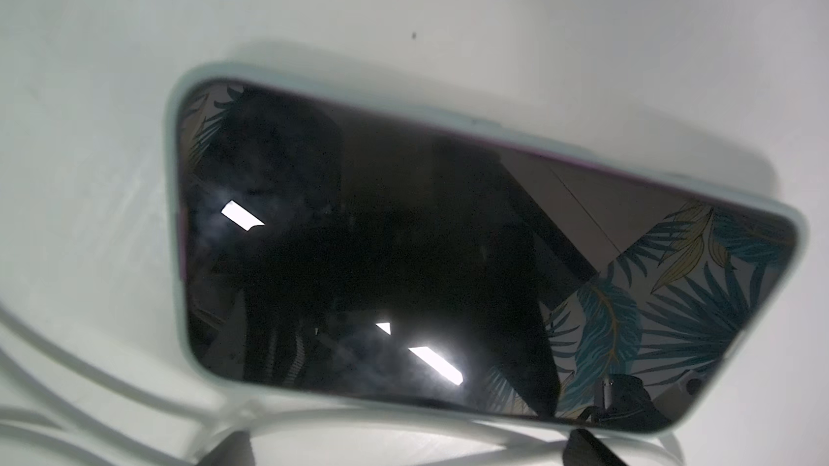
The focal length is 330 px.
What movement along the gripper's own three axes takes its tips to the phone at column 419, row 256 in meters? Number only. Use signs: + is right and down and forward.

+0.003, -0.050, +0.012

